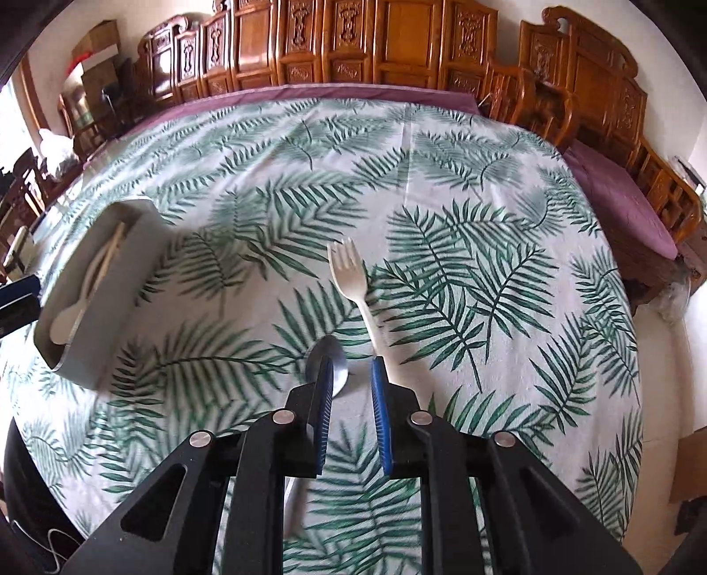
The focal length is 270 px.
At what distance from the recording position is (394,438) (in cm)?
7.4

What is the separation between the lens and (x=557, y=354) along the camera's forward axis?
0.179 metres

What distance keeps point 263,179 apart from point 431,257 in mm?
224

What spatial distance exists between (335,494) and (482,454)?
118mm

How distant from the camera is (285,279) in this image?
0.224 metres

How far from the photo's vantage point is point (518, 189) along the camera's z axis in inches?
11.48

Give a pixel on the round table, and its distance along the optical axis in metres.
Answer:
(486, 177), 0.301 metres

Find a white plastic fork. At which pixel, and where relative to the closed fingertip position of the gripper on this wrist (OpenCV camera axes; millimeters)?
(354, 283), offset (1, -48, 85)

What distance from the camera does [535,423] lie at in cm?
15.2

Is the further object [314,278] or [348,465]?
[314,278]

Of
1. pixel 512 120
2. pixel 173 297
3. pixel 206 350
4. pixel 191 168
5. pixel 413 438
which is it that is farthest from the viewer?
pixel 512 120

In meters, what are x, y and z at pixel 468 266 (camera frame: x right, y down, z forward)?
(0.104, -0.029, 0.227)

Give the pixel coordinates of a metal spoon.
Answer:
(338, 367)

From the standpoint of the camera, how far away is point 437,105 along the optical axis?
71.3 centimetres

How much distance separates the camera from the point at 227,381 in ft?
0.586

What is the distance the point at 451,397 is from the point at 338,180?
0.829ft

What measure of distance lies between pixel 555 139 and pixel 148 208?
0.808m

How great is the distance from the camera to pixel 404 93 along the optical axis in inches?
30.56

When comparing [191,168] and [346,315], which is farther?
[191,168]

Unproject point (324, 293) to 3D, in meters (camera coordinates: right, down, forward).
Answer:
(-0.022, -0.004, 0.216)
